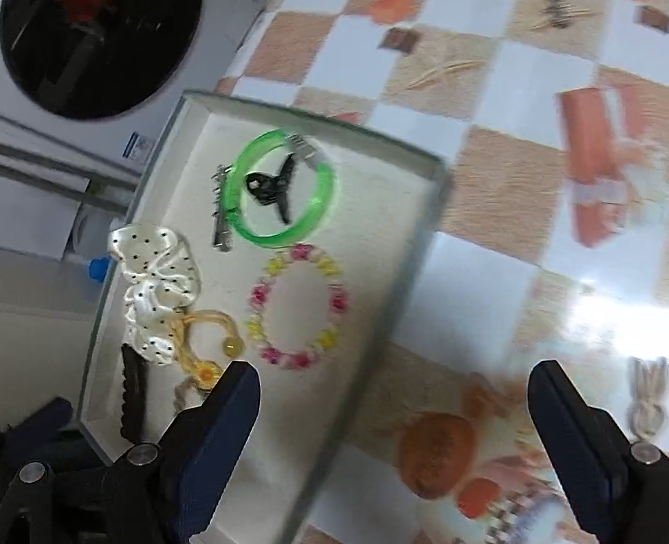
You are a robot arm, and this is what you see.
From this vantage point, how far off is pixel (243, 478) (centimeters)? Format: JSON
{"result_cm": 25.7}
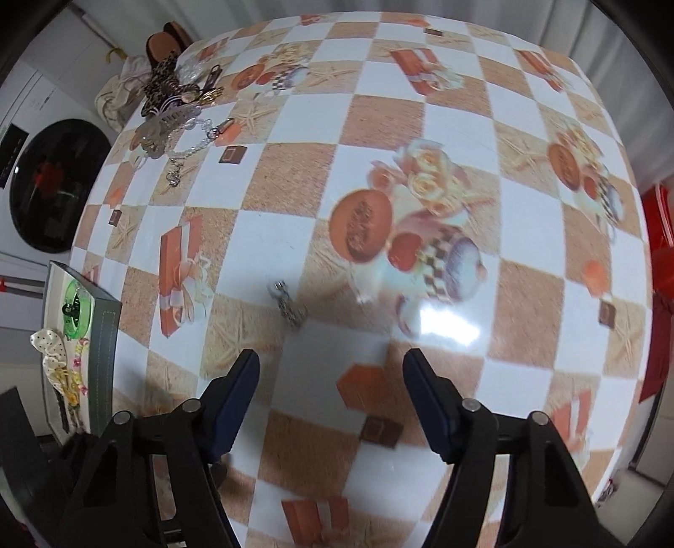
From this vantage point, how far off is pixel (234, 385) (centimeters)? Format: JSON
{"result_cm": 8.5}
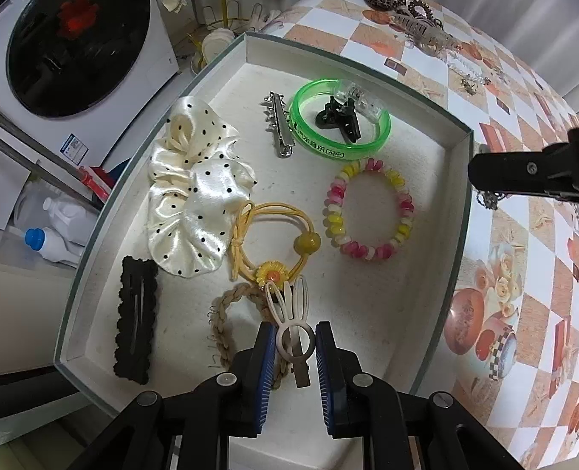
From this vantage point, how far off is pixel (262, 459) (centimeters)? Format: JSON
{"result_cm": 12.2}
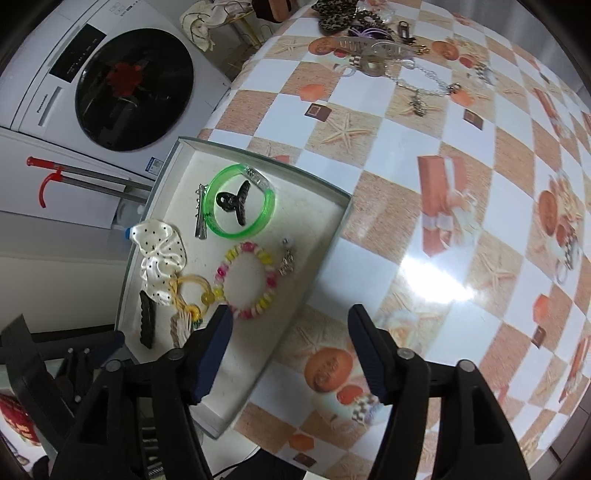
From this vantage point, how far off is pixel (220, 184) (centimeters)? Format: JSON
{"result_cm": 22.6}
